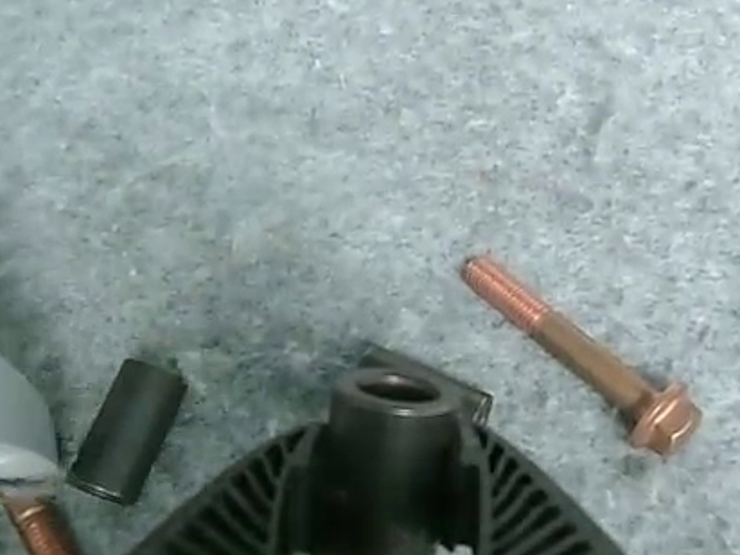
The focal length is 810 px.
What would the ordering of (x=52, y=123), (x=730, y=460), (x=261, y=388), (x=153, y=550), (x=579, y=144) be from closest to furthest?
(x=153, y=550)
(x=730, y=460)
(x=261, y=388)
(x=579, y=144)
(x=52, y=123)

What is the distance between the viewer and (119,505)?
0.684ft

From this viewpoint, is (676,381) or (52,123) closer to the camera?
(676,381)

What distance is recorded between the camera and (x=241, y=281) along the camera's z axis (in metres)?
0.238

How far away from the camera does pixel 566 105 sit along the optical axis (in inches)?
10.18

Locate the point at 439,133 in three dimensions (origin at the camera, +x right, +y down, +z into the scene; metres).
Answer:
(0.022, -0.046, 0.258)

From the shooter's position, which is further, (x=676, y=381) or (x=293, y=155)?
(x=293, y=155)

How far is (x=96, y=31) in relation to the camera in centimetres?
29.8

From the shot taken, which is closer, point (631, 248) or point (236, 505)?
point (236, 505)

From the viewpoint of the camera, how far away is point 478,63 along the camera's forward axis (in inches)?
10.68

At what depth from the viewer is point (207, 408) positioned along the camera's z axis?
0.718 feet

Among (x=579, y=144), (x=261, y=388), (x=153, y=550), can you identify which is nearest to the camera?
(x=153, y=550)

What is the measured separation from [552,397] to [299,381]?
0.068 meters

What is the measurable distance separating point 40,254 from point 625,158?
0.587 feet

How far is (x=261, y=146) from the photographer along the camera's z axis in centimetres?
26.3

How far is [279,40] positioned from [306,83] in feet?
0.076

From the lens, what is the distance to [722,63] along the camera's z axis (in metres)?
0.261

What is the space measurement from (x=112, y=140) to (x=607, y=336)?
6.64 inches

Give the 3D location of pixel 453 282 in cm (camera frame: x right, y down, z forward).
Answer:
(2.4, 0.2, 23.0)

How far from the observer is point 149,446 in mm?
208

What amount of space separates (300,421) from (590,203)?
106 mm

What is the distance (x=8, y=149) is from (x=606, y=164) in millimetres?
191

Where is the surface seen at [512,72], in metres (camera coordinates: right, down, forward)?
(0.048, -0.068, 0.268)
